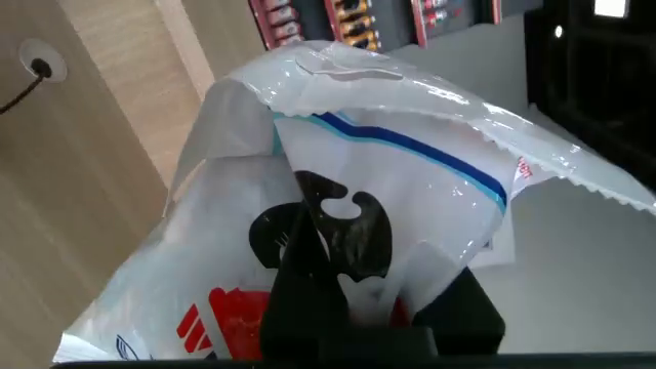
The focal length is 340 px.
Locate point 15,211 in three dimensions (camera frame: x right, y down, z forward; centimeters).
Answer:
(-35.2, 3.1, 37.7)

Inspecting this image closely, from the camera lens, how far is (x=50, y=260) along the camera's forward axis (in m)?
0.401

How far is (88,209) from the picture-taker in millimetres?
456

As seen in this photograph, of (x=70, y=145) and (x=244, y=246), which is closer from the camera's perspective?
(x=244, y=246)

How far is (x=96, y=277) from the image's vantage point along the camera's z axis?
0.451m

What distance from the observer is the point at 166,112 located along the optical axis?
1.732 feet

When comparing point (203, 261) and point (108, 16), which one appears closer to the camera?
point (203, 261)

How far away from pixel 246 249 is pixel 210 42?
31.5cm

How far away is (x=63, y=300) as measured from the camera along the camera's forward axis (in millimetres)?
407

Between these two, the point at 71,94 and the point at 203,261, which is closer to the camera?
the point at 203,261

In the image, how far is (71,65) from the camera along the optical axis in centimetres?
46.8

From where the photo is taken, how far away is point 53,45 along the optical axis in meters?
0.452

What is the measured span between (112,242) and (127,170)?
116mm

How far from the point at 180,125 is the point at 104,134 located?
0.108 metres

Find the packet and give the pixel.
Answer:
(359, 195)

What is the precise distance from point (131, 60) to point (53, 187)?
8.24 inches

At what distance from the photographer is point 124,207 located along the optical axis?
1.674 ft

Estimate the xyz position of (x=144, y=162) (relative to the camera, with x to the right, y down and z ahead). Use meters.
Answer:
(-0.309, -0.036, 0.563)
